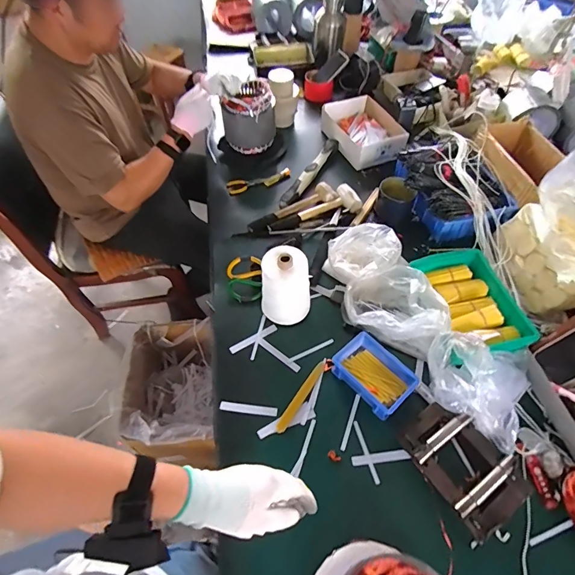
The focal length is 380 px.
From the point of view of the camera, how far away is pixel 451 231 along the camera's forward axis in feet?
3.133

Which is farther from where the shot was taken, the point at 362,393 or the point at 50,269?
the point at 50,269

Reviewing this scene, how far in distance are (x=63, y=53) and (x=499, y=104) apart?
3.801ft

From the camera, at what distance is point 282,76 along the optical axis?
1.174 metres

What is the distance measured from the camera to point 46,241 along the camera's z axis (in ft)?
4.133

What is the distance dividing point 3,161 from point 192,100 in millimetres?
555

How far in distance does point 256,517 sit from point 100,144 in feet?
3.025

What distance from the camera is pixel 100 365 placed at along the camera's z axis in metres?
1.578

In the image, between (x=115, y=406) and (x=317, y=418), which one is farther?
(x=115, y=406)

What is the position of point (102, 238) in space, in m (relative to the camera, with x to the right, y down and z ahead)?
(-0.611, -0.160, 1.250)

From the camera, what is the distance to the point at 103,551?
379 mm

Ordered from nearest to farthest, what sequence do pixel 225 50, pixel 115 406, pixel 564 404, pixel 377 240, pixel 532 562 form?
pixel 532 562, pixel 564 404, pixel 377 240, pixel 115 406, pixel 225 50

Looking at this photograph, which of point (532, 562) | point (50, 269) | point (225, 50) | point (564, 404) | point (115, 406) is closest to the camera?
point (532, 562)

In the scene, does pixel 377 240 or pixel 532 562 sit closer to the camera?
pixel 532 562

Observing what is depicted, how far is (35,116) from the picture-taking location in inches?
35.87

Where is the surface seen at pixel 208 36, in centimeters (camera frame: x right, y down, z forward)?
(-34.7, -110.1, 166.3)

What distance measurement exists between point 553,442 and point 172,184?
4.000ft

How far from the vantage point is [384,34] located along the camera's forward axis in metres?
1.465

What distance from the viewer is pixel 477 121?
112.1 cm

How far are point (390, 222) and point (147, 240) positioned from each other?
846 millimetres

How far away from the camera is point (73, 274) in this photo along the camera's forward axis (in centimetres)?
129.9

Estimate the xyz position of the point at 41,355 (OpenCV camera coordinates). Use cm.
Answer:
(-103.7, 28.6, 160.1)

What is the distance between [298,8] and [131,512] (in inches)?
72.27
